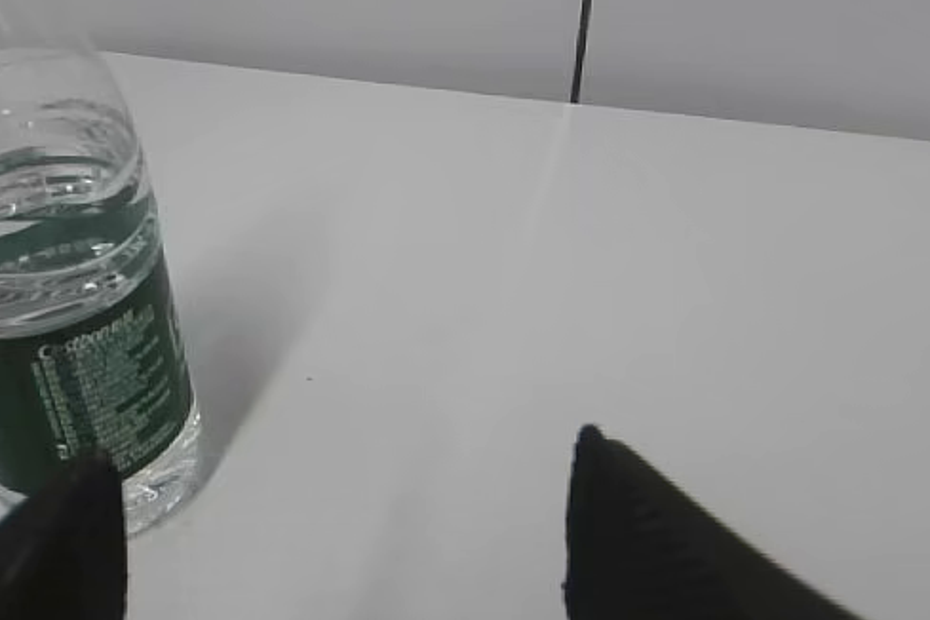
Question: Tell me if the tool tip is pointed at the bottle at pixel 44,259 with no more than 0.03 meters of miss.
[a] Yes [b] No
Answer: b

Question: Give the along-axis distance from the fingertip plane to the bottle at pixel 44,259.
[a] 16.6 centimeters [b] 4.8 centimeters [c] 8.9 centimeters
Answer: c

